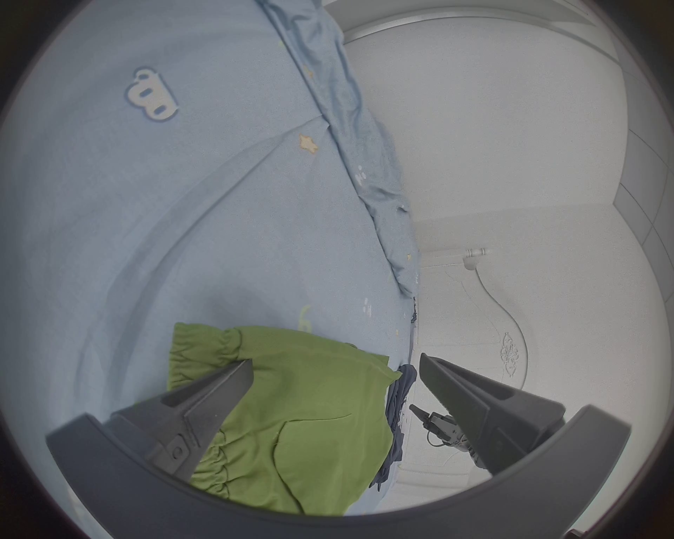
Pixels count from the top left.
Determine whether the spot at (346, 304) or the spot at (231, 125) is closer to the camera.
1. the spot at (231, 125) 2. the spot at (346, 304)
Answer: 1
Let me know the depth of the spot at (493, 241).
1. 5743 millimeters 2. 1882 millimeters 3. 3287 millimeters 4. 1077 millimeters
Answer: 4
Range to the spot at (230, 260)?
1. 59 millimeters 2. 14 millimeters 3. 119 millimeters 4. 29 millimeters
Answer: 3
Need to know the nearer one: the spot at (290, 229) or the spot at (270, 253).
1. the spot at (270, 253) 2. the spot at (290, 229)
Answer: 1
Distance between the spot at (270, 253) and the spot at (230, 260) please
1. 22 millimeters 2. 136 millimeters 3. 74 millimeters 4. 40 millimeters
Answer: 4
